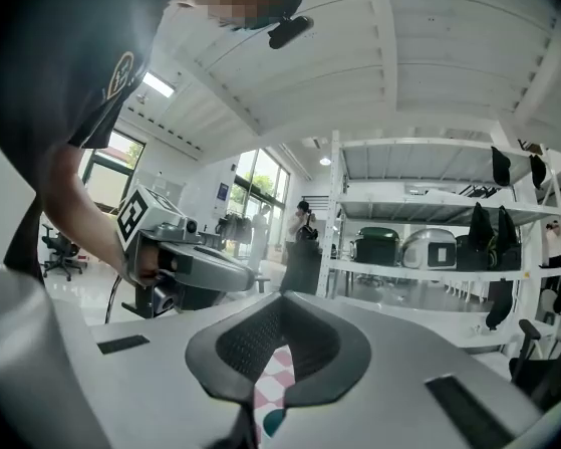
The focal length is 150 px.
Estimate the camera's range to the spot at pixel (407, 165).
roughly 1.005 m
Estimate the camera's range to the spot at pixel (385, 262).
roughly 0.848 m
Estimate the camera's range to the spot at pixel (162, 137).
roughly 2.294 m
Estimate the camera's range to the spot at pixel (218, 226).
roughly 3.935 m
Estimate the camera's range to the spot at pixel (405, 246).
roughly 0.836 m
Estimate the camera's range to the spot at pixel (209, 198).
roughly 3.686 m
